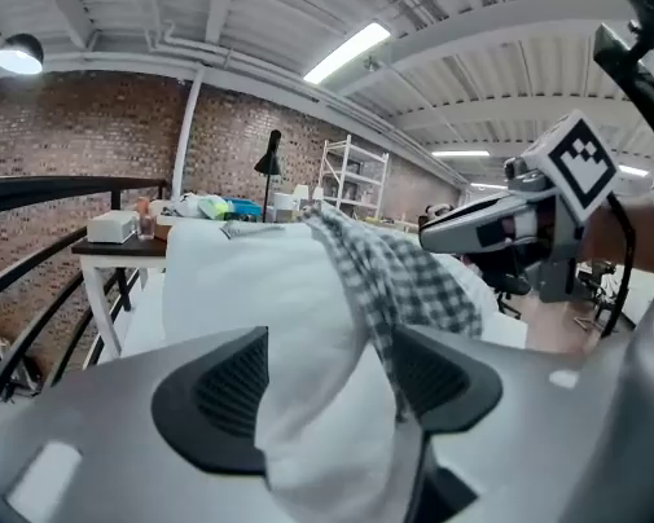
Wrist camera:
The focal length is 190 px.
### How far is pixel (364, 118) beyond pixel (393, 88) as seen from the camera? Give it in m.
about 0.61m

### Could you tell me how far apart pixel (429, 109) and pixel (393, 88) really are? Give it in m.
about 0.85m

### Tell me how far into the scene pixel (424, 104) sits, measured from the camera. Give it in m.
about 2.49m

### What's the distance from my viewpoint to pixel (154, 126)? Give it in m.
about 1.63m

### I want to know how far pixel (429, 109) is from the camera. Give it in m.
about 2.58m

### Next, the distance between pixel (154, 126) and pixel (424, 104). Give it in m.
about 4.13m

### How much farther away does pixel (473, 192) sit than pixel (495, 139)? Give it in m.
about 1.74m

